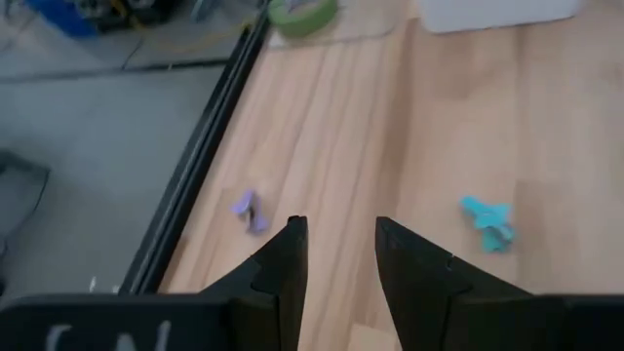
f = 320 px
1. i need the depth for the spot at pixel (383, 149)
The distance from the camera to the spot at pixel (383, 149) is 37.7 cm.
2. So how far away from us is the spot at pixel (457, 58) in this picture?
The picture puts the spot at pixel (457, 58) at a depth of 39.9 cm.
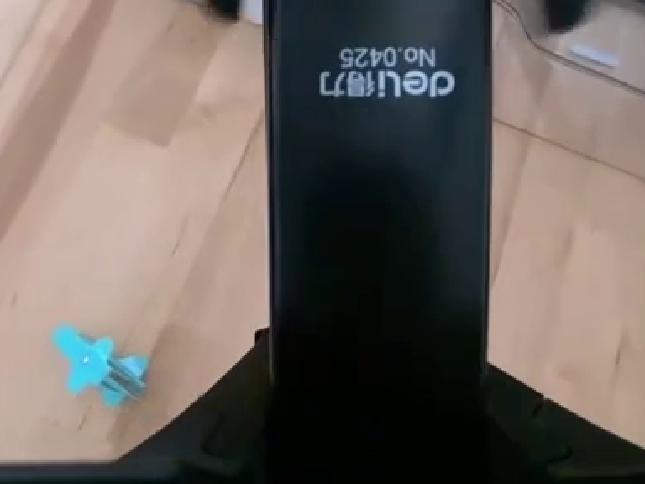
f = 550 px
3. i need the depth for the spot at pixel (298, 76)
The distance from the camera to the spot at pixel (298, 76) is 7.0 cm.
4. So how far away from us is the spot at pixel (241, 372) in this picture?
The picture puts the spot at pixel (241, 372) at a depth of 8.4 cm.
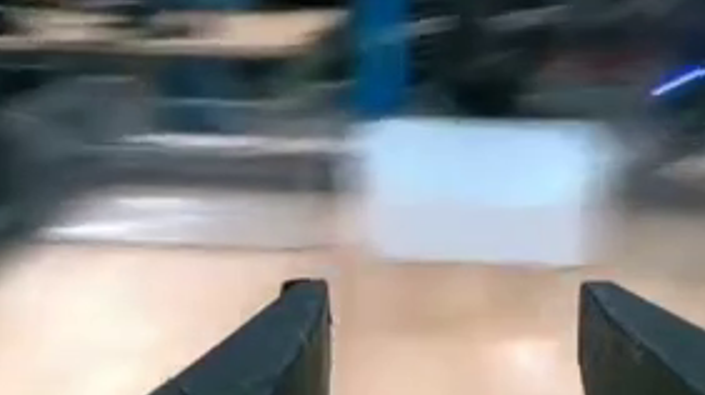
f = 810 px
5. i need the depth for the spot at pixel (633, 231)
The distance from the camera to the spot at pixel (633, 231) is 69.2 cm.
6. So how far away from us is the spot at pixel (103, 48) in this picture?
The picture puts the spot at pixel (103, 48) at a depth of 219.2 cm.
